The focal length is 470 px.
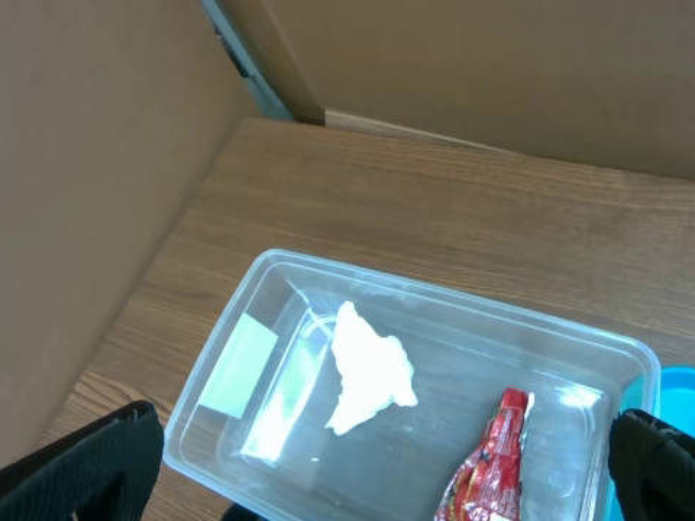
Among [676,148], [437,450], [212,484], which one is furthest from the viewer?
[676,148]

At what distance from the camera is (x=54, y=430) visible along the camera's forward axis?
0.53m

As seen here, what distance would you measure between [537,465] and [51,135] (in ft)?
1.76

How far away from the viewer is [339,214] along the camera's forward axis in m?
0.55

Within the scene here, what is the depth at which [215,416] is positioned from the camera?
399 mm

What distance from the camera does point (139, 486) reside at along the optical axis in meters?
0.09

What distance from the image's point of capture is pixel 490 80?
0.47m

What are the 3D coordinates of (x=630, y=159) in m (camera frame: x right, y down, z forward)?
(0.290, -0.103, 0.457)

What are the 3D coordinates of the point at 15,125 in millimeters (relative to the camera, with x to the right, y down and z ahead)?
(-302, -124, 453)

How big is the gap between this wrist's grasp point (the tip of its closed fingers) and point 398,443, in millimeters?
333

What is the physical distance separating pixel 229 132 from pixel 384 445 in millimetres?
481

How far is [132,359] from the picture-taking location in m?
0.54

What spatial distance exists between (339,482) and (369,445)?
0.04 meters

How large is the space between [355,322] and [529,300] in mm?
166

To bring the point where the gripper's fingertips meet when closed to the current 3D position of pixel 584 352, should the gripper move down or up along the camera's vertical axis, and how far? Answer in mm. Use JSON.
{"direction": "down", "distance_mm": 32}

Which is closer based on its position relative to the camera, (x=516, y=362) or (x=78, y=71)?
(x=516, y=362)

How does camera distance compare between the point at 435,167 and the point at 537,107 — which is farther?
the point at 435,167

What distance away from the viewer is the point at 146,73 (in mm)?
552

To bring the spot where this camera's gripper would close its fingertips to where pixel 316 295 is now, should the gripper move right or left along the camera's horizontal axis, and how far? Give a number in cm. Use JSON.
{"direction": "left", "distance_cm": 3.6}

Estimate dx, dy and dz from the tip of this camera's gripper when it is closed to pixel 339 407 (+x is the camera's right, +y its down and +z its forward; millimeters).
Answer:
(-13, 87, 293)

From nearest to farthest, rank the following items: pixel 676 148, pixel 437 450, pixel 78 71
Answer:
pixel 437 450
pixel 676 148
pixel 78 71

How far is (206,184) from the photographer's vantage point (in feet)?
2.12

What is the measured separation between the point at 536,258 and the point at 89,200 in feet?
1.55

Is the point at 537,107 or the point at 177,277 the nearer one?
the point at 537,107

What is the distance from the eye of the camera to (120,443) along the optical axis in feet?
0.28

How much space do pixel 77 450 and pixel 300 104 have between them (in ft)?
2.21

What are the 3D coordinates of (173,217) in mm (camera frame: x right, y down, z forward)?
(-224, -55, 628)
